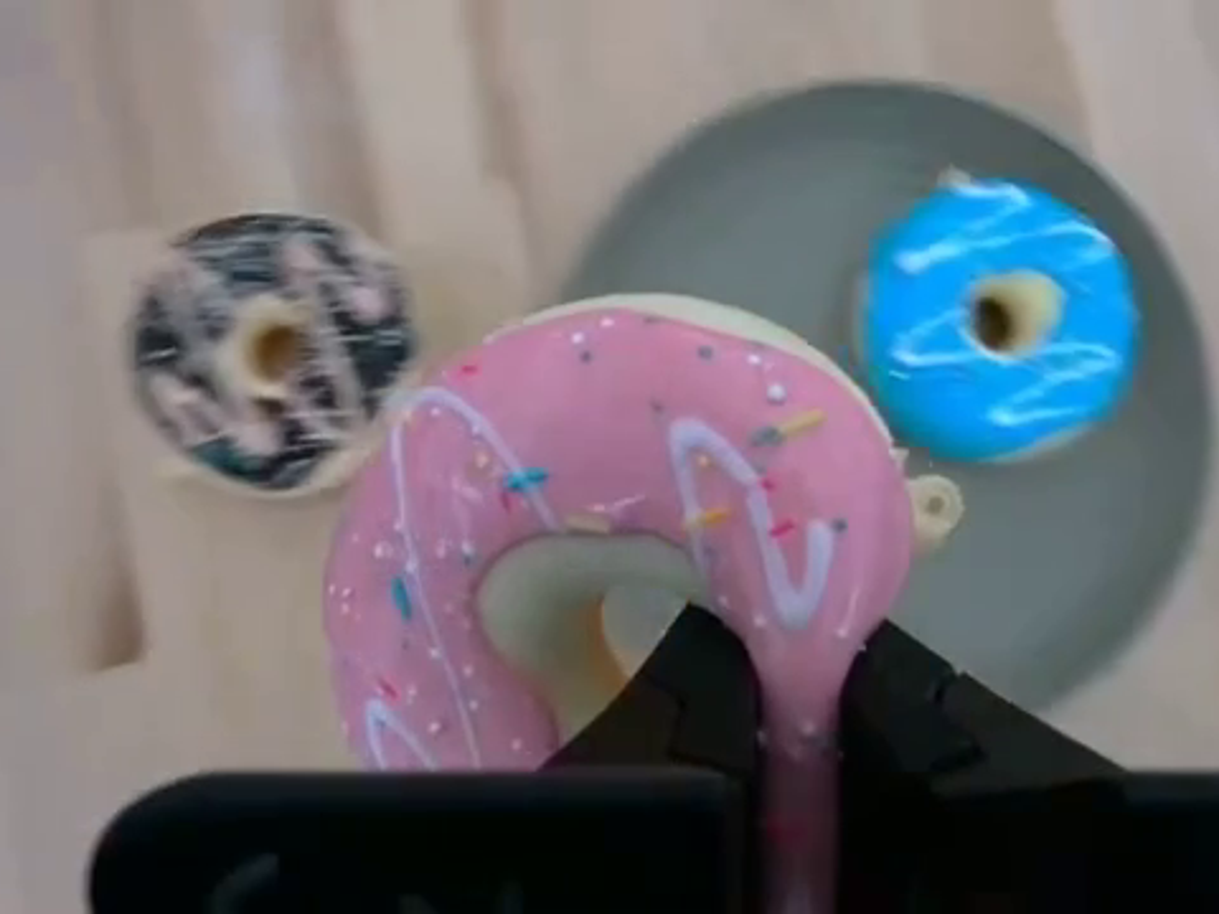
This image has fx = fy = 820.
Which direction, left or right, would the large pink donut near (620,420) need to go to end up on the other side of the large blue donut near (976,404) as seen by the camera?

right

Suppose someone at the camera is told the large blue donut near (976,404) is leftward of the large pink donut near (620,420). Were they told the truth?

no

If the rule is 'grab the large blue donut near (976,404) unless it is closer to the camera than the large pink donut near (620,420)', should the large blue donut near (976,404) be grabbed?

yes

